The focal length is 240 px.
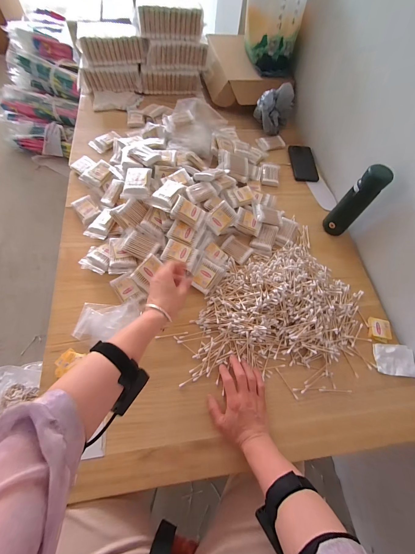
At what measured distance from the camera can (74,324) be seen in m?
0.495

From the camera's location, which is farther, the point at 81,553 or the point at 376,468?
the point at 376,468

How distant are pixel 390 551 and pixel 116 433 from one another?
0.678 metres

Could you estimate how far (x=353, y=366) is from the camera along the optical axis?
1.626 feet

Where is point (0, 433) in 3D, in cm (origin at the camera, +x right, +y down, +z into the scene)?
(-19.4, 14.6, 22.5)

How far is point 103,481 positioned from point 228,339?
1.035 ft

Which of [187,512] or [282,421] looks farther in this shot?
[187,512]

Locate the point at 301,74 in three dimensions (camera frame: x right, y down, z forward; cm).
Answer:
(31.8, -68.1, 81.0)

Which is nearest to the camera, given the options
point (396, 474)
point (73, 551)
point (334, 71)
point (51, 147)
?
point (73, 551)

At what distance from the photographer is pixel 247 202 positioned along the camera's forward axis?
0.611 m

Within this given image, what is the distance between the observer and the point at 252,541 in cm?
38.1

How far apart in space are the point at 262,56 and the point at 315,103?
0.240 metres

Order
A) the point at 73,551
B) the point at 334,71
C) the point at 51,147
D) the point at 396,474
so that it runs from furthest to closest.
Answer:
the point at 51,147 → the point at 334,71 → the point at 396,474 → the point at 73,551

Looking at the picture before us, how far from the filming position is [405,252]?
20.01 inches

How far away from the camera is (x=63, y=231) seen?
0.581 meters

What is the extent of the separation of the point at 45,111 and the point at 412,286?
6.109ft

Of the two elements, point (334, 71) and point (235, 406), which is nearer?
point (235, 406)

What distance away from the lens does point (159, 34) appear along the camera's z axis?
76.9cm

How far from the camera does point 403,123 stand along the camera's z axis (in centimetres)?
49.6

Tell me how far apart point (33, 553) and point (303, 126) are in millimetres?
1064

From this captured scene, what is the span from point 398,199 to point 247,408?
0.531 meters

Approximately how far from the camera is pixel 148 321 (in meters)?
0.355

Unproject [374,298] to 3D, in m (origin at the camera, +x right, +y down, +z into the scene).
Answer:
(0.391, 0.050, 0.563)
